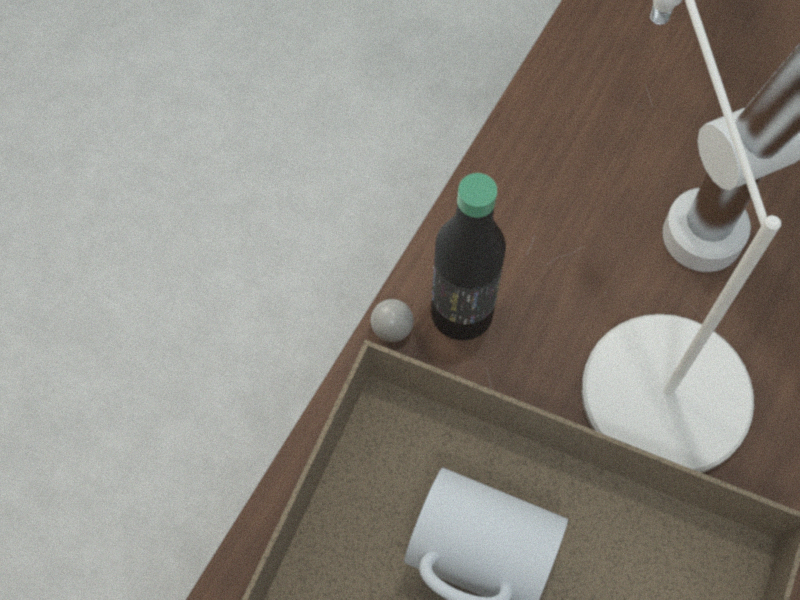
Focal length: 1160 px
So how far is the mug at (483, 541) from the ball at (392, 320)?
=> Approx. 9.1 in.
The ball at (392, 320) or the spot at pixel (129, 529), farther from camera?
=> The spot at pixel (129, 529).
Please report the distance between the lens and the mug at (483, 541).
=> Approx. 36.5 in.
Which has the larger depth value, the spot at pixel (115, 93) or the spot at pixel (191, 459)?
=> The spot at pixel (115, 93).
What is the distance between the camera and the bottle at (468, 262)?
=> Approx. 37.7 in.
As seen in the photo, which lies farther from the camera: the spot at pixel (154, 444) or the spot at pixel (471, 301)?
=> The spot at pixel (154, 444).
